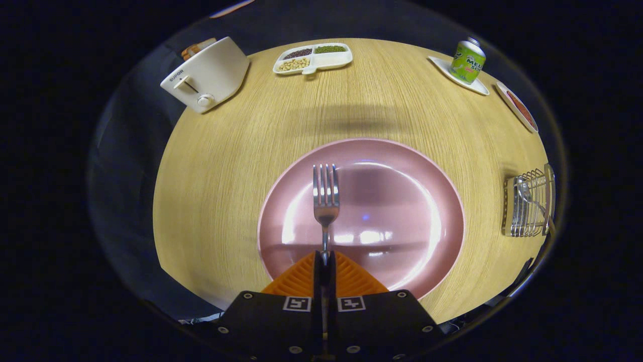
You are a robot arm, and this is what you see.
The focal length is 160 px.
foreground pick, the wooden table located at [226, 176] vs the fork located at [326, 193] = the fork
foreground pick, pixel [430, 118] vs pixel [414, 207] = pixel [414, 207]
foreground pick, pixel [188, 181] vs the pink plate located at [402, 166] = the pink plate located at [402, 166]
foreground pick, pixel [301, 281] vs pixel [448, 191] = pixel [301, 281]
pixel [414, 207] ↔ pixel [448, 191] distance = 0.04m
